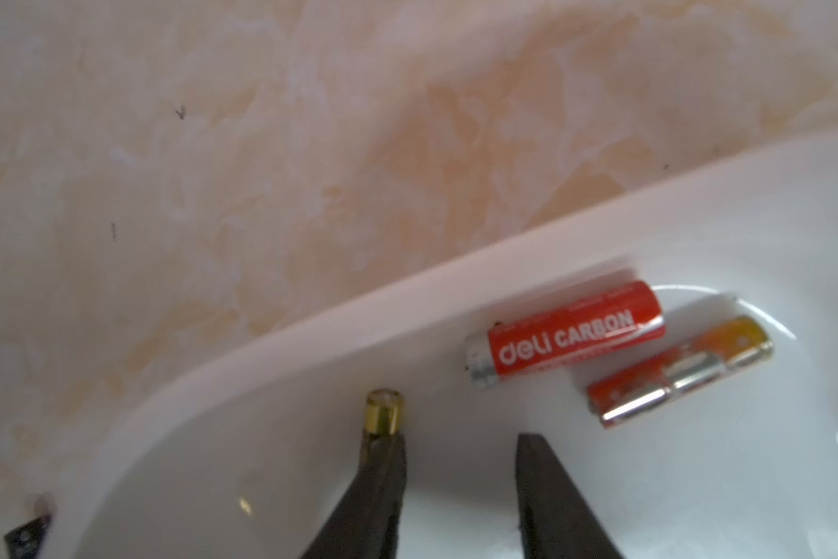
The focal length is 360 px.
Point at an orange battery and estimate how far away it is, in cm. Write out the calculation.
Pixel: (736, 344)
Opposite edges: (591, 407), (765, 332)
Size in the image = √((765 - 591)² + (407 - 332)²) = 189 px
Real size ≈ 4.7 cm
Depth = focal length × real size / size in the image = 360 × 4.7 / 189 = 9.0 cm
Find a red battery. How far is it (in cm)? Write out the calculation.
Pixel: (614, 320)
Opposite edges: (467, 364), (659, 305)
Size in the image = √((659 - 467)² + (364 - 305)²) = 201 px
Real size ≈ 5.1 cm
Depth = focal length × real size / size in the image = 360 × 5.1 / 201 = 9.1 cm
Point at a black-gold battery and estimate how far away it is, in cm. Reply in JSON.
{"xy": [383, 413], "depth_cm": 10.5}
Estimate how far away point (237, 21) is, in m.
0.128
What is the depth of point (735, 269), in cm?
9.5
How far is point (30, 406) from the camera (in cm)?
13.7
